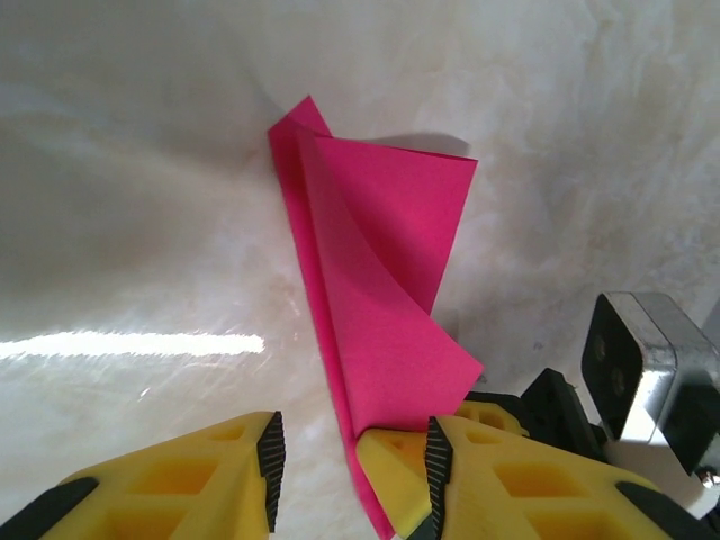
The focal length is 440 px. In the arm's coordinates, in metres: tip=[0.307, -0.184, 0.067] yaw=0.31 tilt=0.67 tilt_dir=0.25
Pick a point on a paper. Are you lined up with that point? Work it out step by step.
Paper: at (383, 282)
Spot straight below the gripper: (243, 322)
Offset right in the picture: about 0.038 m
Offset up in the picture: about 0.008 m
Picture right, in the arm's axes = (cos(yaw), sin(yaw)) = (cos(0.31), sin(0.31)) = (0.952, 0.305)
Picture up, in the arm's axes = (-sin(yaw), cos(yaw)) = (-0.305, 0.952)
Move = offset right * picture right + offset up * picture up = 0.038 * (0.952, 0.305) + 0.008 * (-0.305, 0.952) = (0.034, 0.019) m
Goal = tip + move = (0.307, -0.184) + (0.034, 0.019) = (0.341, -0.165) m
Length of the move = sqrt(0.034^2 + 0.019^2) = 0.039 m
Lined up (within 0.02 m)? 0.039 >= 0.02, so no
